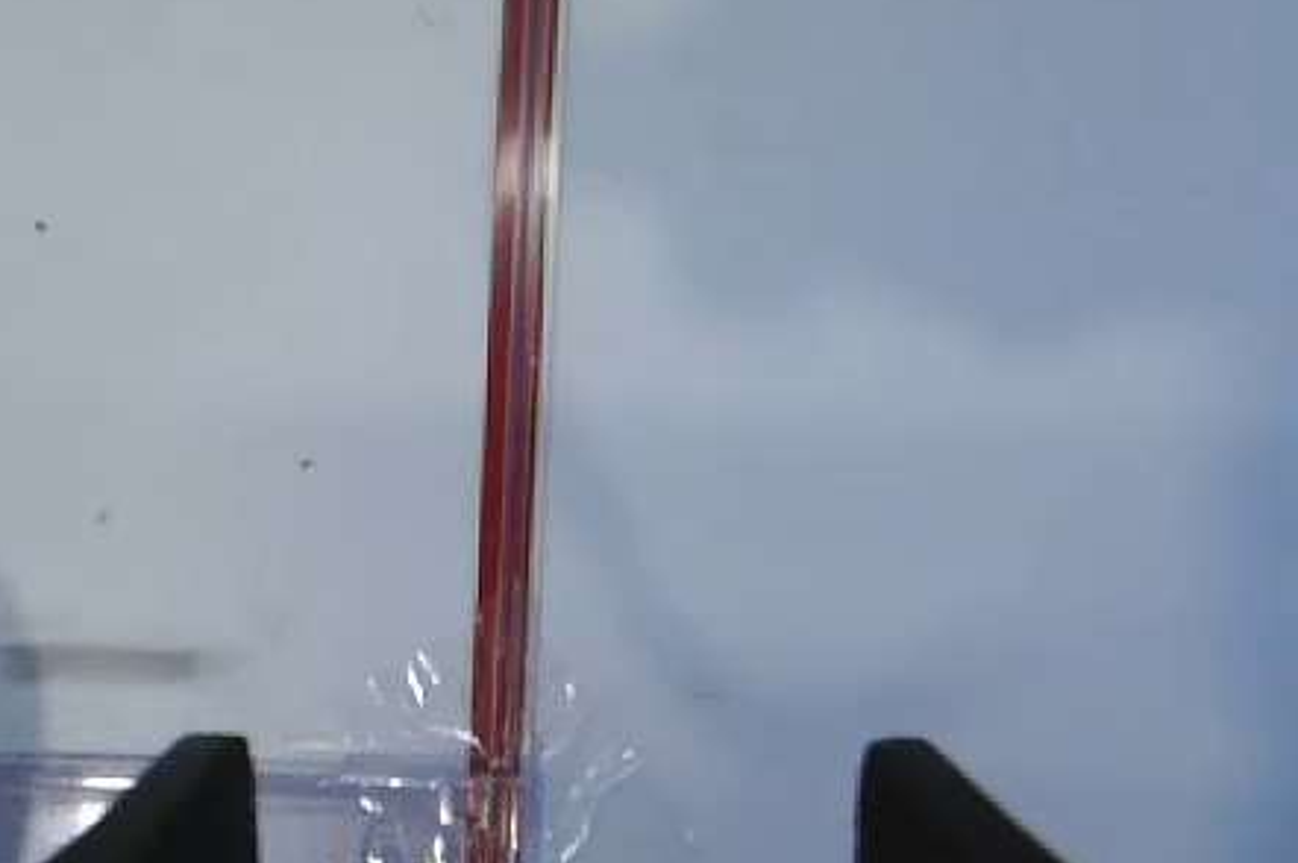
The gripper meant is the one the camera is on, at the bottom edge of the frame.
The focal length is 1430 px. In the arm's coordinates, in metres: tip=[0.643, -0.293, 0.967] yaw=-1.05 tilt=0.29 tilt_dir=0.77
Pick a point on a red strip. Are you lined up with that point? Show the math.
Red strip: pixel (503, 562)
Spot straight below the gripper: (612, 542)
Offset right in the image: about -0.021 m
Offset up in the image: about -0.004 m
Image right, in the arm's axes = (cos(yaw), sin(yaw)) = (cos(-1.05), sin(-1.05)) = (0.498, -0.867)
Image up, in the arm's axes = (-sin(yaw), cos(yaw)) = (0.867, 0.498)
Move = offset right * image right + offset up * image up = -0.021 * (0.498, -0.867) + (-0.004) * (0.867, 0.498) = (-0.014, 0.016) m
New position = tip + move = (0.643, -0.293) + (-0.014, 0.016) = (0.629, -0.277) m
Length of the move = sqrt((-0.014)^2 + 0.016^2) = 0.021 m
Lined up (within 0.02 m)? 0.021 >= 0.02, so no
